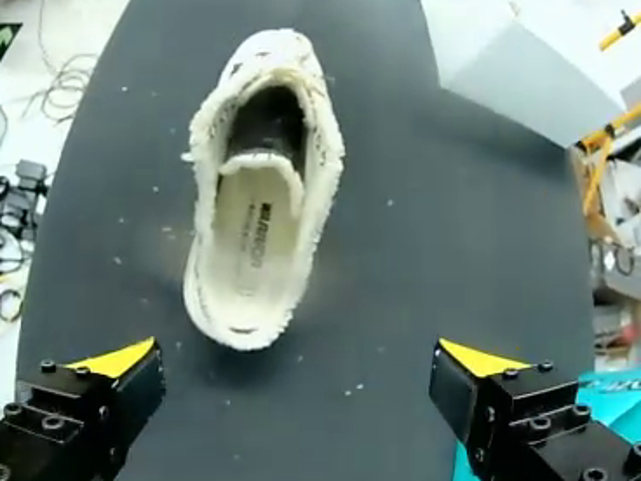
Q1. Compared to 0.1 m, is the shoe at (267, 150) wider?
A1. no

